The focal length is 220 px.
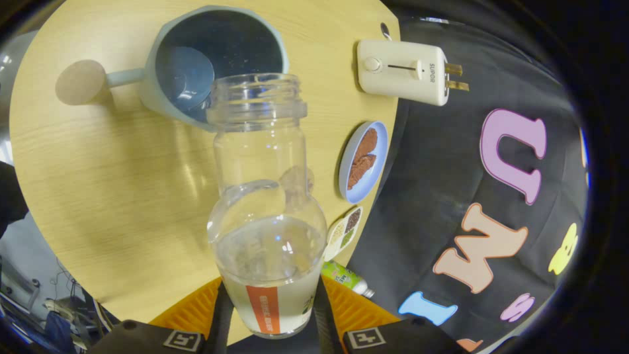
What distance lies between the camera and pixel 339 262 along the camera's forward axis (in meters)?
0.750

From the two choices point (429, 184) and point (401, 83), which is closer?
point (401, 83)

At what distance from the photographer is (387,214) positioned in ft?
2.739

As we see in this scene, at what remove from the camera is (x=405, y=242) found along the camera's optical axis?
0.785 meters

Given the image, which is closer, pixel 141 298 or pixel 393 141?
pixel 141 298

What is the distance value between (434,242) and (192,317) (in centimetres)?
85.5

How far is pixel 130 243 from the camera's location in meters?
0.173

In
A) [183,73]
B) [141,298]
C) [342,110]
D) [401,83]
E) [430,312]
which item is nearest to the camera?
[183,73]

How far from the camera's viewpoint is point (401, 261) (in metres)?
0.787

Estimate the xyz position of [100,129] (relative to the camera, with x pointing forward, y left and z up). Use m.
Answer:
(0.118, 0.189, 0.058)

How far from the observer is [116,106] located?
12.4cm

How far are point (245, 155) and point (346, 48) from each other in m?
0.368

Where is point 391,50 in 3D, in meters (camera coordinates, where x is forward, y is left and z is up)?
(0.299, -0.148, 0.253)

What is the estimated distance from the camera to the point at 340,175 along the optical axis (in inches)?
16.86

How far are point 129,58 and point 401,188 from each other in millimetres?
869

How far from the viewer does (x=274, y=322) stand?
10.4 cm

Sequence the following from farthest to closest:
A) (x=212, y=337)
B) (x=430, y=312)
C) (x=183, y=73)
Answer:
(x=430, y=312), (x=183, y=73), (x=212, y=337)

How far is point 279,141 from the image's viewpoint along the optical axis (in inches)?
3.15

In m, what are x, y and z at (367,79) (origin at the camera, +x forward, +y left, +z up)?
(0.354, -0.105, 0.206)

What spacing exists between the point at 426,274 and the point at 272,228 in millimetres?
898

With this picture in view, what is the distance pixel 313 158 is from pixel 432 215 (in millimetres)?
604

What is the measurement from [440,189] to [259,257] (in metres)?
0.790

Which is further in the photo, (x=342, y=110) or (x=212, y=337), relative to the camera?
(x=342, y=110)
